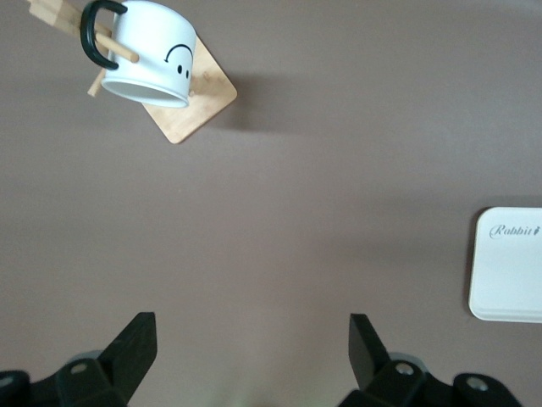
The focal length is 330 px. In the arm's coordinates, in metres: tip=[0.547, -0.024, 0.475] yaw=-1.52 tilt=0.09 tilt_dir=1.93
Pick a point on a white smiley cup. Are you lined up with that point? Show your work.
White smiley cup: pixel (149, 29)
Spot straight below the gripper: (291, 210)
Offset right in the picture: about -0.131 m
Offset up in the picture: about 0.224 m
Picture right, in the arm's axes = (cos(yaw), sin(yaw)) = (cos(-1.52), sin(-1.52)) = (0.051, -0.999)
Picture up, in the arm's axes = (-sin(yaw), cos(yaw)) = (0.999, 0.051)
Move = offset right * picture right + offset up * picture up = -0.131 * (0.051, -0.999) + 0.224 * (0.999, 0.051) = (0.217, 0.142) m
Goal = tip + move = (0.547, -0.024) + (0.217, 0.142) = (0.764, 0.118) m
Distance to move = sqrt(0.217^2 + 0.142^2) = 0.259 m
Lined up (within 0.02 m)? 0.259 >= 0.02, so no
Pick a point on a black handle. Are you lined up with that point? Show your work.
Black handle: pixel (106, 63)
Spot straight below the gripper: (291, 210)
Offset right in the picture: about -0.172 m
Offset up in the picture: about 0.189 m
Picture right, in the arm's axes = (cos(yaw), sin(yaw)) = (cos(-1.52), sin(-1.52)) = (0.051, -0.999)
Picture up, in the arm's axes = (-sin(yaw), cos(yaw)) = (0.999, 0.051)
Move = offset right * picture right + offset up * picture up = -0.172 * (0.051, -0.999) + 0.189 * (0.999, 0.051) = (0.180, 0.181) m
Goal = tip + move = (0.547, -0.024) + (0.180, 0.181) = (0.727, 0.157) m
Distance to move = sqrt(0.180^2 + 0.181^2) = 0.255 m
Lined up (within 0.02 m)? 0.255 >= 0.02, so no
